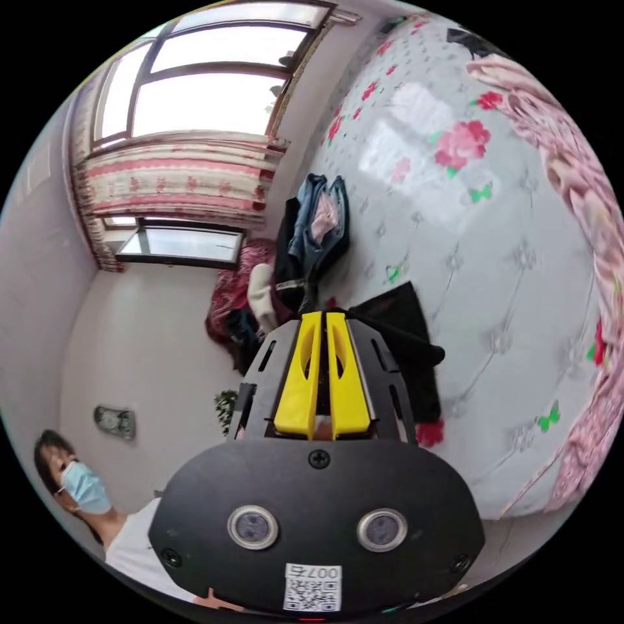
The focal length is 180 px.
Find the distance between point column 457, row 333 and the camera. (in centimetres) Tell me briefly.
I'd say 23.6 cm.
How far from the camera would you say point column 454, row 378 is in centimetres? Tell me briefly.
Maybe 23.0 cm.
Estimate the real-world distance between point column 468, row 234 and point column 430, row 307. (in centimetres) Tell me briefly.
Roughly 14.5 cm.
